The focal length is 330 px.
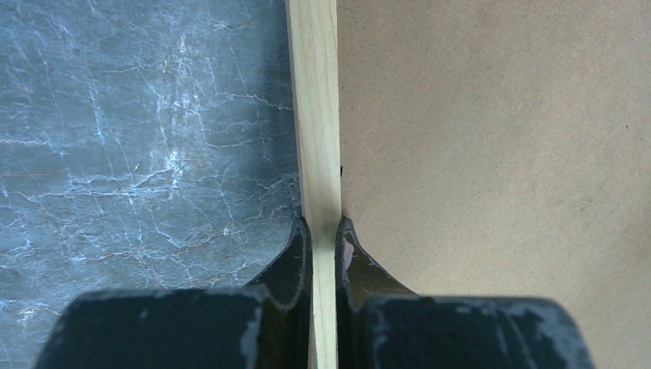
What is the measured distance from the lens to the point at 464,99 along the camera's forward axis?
0.138m

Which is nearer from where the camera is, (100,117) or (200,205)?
(100,117)

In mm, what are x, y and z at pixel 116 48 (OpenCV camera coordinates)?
(-73, -47, 112)

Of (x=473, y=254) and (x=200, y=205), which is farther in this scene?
(x=473, y=254)

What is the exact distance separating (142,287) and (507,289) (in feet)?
0.642

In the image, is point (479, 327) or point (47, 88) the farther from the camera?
point (47, 88)

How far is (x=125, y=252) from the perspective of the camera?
0.144 m

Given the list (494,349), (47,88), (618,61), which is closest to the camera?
(494,349)

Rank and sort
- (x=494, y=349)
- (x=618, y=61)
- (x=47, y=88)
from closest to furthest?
(x=494, y=349), (x=47, y=88), (x=618, y=61)

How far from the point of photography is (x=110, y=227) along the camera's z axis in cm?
13.8

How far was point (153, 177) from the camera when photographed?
133mm

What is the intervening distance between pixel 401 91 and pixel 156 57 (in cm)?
9.1

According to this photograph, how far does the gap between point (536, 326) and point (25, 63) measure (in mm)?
153

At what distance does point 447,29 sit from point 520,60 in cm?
3.5

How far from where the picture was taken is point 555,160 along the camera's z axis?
160 mm

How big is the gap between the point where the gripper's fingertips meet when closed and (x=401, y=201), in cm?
3.7

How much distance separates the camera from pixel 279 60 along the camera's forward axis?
0.407 feet

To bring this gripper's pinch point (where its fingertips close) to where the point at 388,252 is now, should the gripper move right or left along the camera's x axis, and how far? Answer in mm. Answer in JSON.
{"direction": "right", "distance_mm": 31}

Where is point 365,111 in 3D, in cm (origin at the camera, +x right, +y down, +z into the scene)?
(1.4, -3.0, 13.4)

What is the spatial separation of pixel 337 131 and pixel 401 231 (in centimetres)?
6.6

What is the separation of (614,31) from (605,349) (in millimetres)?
231

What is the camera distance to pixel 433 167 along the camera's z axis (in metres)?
0.149

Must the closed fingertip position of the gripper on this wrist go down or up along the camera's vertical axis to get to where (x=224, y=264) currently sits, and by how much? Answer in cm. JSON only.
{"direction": "down", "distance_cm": 1.8}

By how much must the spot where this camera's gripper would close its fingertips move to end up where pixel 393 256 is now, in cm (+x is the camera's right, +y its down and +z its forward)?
(3.3, 1.7, 1.8)

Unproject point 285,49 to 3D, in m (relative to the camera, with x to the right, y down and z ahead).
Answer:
(-0.017, -0.050, 0.123)

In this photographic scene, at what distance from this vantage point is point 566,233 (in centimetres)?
18.3

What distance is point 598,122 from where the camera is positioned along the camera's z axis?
156 mm
